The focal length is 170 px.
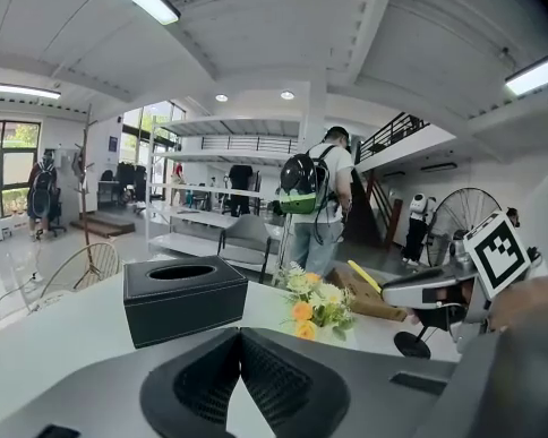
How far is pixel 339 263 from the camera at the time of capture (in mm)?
2630

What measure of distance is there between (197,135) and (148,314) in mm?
2868

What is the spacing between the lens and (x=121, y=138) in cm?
379.3

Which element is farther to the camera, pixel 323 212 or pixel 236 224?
pixel 236 224

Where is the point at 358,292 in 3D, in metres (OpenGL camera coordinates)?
(1.004, -0.811, -1.818)

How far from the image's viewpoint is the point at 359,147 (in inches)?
289.51

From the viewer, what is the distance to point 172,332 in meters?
0.196

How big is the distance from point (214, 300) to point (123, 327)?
17.5cm

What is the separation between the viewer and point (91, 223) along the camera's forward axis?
7.803 feet

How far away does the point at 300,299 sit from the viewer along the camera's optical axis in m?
0.325

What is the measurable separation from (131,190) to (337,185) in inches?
231.76

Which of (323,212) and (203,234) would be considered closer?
(323,212)

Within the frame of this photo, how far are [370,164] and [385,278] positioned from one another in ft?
15.200

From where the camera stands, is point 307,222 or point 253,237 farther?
point 253,237

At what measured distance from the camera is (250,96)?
6.347 m

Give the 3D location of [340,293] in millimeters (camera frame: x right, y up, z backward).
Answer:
(130, -137, -302)

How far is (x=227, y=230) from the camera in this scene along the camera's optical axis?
5.554ft
